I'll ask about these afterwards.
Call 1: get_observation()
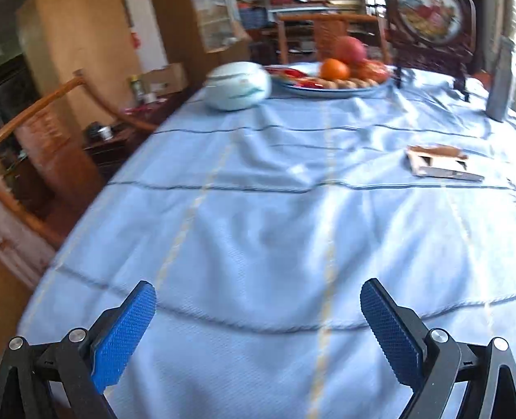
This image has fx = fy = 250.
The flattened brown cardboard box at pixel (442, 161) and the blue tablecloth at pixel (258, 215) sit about twenty-seven centimetres from each other.
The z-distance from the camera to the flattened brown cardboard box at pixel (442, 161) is twenty-eight centimetres.
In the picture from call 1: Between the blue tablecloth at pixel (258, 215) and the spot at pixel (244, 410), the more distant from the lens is the blue tablecloth at pixel (258, 215).
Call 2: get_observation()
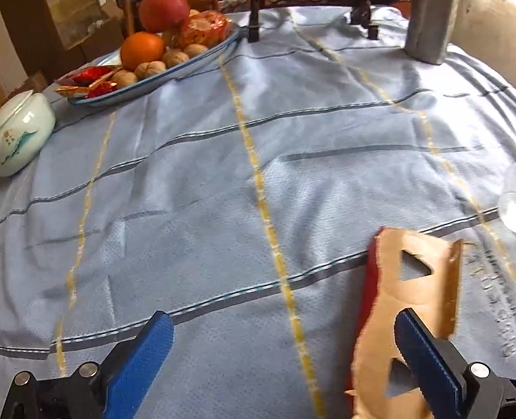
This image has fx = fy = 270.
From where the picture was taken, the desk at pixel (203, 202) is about nineteen centimetres away.
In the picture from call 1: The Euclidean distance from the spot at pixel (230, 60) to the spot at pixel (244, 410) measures two hundred seventy-one centimetres.
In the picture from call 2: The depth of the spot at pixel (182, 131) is twenty-five centimetres.
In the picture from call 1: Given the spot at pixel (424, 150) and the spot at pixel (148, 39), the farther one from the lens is the spot at pixel (148, 39).
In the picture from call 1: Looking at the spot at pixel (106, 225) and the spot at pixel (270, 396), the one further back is the spot at pixel (106, 225).
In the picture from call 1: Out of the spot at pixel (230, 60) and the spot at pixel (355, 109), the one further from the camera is the spot at pixel (230, 60).
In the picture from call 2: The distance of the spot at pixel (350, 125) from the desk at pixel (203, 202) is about fourteen centimetres.
